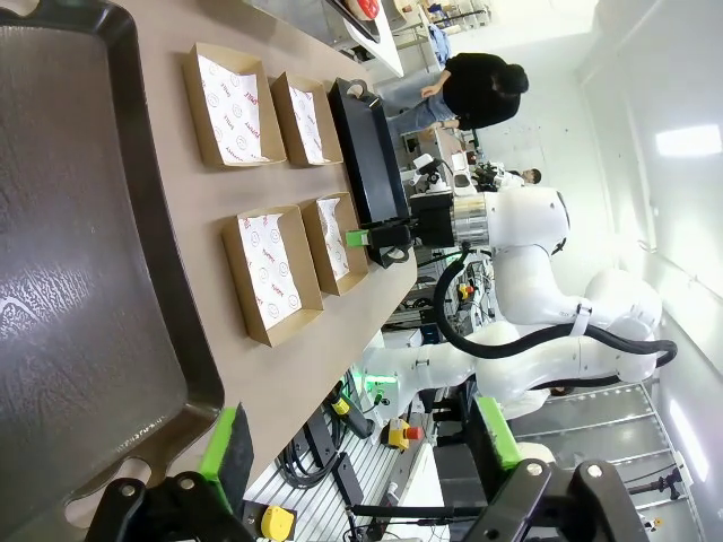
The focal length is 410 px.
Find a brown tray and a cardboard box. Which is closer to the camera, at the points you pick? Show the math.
Brown tray: at (109, 377), depth ≈ 26.0 cm
Cardboard box: at (275, 335), depth ≈ 46.3 cm
Comparison: 26.0 < 46.3
Closer: brown tray
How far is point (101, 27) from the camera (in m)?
0.264
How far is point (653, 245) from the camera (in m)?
3.341
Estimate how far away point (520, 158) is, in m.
4.358
